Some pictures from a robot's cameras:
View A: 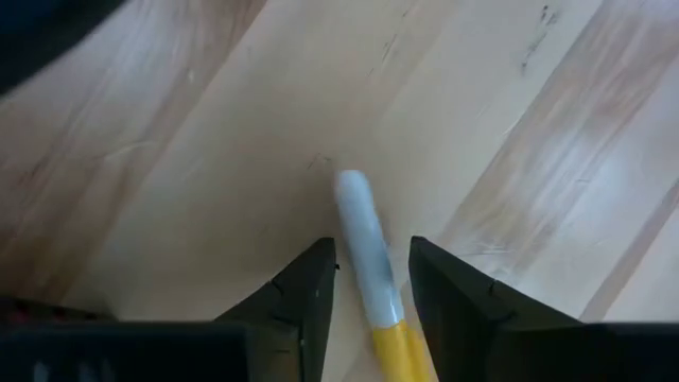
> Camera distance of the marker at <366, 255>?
10.2 centimeters.
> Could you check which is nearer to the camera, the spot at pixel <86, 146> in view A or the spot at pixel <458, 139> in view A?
The spot at pixel <86, 146> in view A.
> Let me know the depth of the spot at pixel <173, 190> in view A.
8.8 centimeters.
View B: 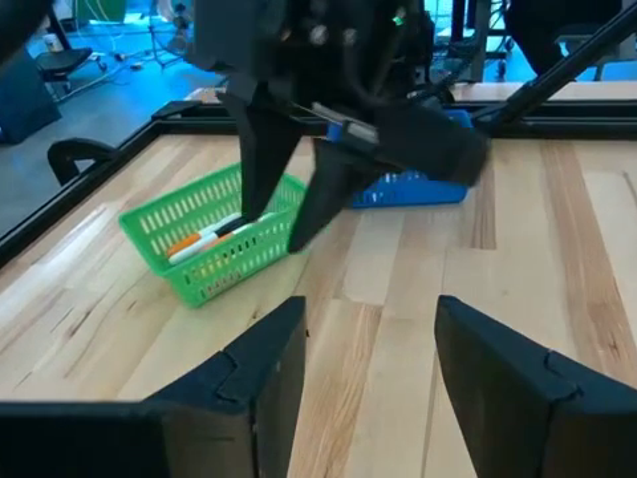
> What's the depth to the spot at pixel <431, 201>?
43.4 centimeters.
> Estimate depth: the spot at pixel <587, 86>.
58.7 centimeters.
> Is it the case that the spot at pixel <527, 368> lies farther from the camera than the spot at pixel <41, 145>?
No.
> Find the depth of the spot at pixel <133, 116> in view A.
8.1 centimeters.
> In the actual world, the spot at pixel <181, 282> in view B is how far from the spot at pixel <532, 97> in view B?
44.1 centimeters.
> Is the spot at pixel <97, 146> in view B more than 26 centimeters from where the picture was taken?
Yes.
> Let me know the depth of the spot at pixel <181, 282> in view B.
34.5 centimeters.
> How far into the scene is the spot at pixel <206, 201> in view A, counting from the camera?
9.1 centimeters.
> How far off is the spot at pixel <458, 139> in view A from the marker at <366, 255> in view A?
4.6 centimeters.
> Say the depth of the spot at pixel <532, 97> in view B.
49.7 centimeters.
